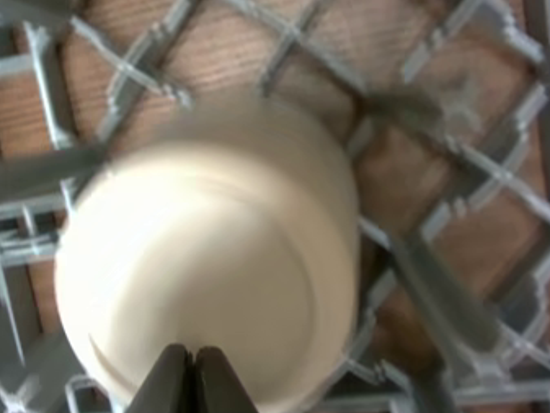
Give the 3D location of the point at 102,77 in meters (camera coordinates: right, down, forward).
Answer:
(-0.065, -0.048, 0.189)

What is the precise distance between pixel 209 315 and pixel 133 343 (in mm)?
15

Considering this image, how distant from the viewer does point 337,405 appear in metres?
0.20

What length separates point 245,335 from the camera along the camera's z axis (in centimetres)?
9.3

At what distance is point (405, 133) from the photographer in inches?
7.59

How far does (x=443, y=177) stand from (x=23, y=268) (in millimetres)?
165

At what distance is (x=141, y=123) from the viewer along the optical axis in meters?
0.19

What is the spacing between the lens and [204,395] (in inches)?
2.91

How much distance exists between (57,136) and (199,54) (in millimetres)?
60

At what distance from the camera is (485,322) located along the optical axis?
123 mm

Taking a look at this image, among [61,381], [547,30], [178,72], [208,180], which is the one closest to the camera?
[208,180]

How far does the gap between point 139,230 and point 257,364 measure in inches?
1.23

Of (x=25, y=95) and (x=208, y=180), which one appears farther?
(x=25, y=95)

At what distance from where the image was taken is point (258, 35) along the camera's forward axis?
0.19 m

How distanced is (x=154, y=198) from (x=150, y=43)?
91 mm

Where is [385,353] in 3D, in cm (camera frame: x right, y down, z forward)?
(3.9, 5.3, 20.4)

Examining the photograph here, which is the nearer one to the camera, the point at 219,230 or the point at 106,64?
the point at 219,230

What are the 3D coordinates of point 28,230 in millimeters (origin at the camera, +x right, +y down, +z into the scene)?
(-94, 10, 191)

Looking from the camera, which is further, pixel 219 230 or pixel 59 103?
pixel 59 103

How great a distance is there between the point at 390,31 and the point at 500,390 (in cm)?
12.9

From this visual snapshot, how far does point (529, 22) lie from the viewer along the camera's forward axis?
0.18 m

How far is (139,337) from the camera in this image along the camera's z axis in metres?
0.09

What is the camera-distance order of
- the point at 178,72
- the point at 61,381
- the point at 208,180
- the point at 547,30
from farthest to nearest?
1. the point at 178,72
2. the point at 547,30
3. the point at 61,381
4. the point at 208,180
